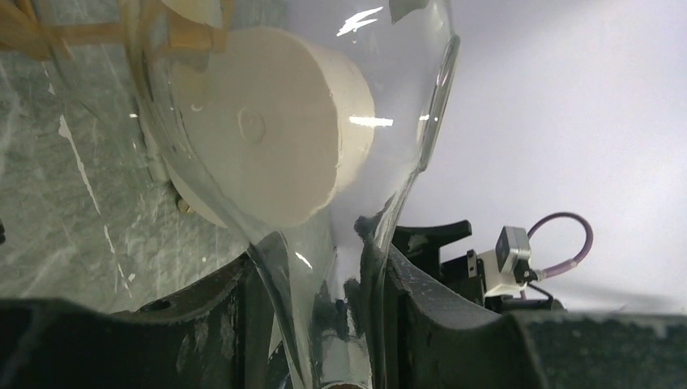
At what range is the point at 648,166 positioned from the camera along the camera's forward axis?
75.4 centimetres

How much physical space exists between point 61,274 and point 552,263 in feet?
3.171

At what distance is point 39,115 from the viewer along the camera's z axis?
0.311 meters

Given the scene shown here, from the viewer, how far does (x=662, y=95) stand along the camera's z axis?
0.711 m

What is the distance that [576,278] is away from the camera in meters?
0.867

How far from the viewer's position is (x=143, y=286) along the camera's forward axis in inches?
15.42

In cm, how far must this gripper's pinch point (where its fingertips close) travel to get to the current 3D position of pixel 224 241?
42.3

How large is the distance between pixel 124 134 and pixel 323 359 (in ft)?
1.325

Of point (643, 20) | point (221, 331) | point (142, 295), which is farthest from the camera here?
point (643, 20)

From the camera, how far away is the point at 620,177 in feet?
2.542

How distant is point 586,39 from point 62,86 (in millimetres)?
898

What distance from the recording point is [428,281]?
94 mm

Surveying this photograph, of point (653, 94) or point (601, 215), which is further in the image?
point (601, 215)

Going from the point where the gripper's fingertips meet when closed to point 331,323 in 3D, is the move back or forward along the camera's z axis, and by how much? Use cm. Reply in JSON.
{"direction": "back", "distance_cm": 6.7}

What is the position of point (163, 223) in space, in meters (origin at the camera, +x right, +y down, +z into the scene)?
(-0.220, 0.032, 0.426)

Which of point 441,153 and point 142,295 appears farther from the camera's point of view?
point 441,153

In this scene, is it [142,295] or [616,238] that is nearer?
[142,295]

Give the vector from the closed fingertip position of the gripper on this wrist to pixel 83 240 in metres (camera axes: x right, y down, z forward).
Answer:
(-0.245, 0.025, 0.185)

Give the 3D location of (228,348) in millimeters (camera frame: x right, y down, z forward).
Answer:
(-23, 30, 70)

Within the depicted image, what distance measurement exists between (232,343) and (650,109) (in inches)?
37.66

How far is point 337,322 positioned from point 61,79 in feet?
1.256

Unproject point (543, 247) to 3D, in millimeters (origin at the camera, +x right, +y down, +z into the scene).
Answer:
(503, 127, 871)

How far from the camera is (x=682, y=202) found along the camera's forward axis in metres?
0.755

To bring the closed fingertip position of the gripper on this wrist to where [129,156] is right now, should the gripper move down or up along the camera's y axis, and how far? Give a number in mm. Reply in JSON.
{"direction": "up", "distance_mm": 63}

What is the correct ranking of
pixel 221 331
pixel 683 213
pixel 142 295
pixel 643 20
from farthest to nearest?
pixel 683 213
pixel 643 20
pixel 142 295
pixel 221 331

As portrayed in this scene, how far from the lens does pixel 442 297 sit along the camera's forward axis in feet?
0.267

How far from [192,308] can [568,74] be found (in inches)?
35.46
